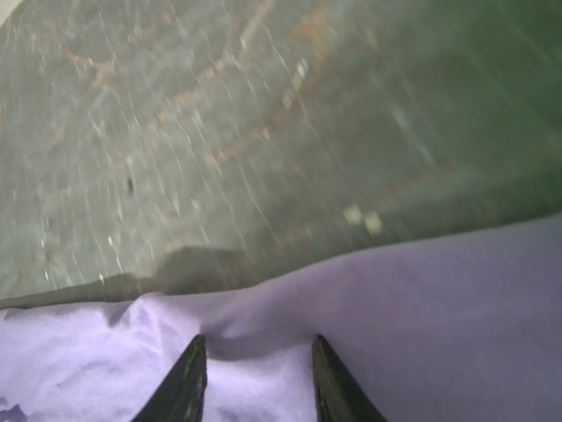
Depth estimate for the spot at pixel (513, 272), please. A rough figure will do. around 0.08 metres
How far is the spot at pixel (399, 239) from where the picture was taken? A rough figure will do. around 0.09 metres
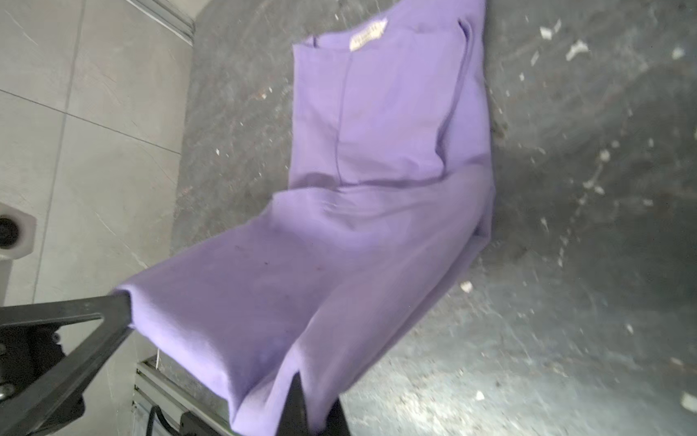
Depth estimate for the spot at pixel (623, 200), please. A rough figure will do. around 0.18 metres
How far is the spot at pixel (6, 110) from where the picture was taken? A rough figure will do. around 0.39 metres
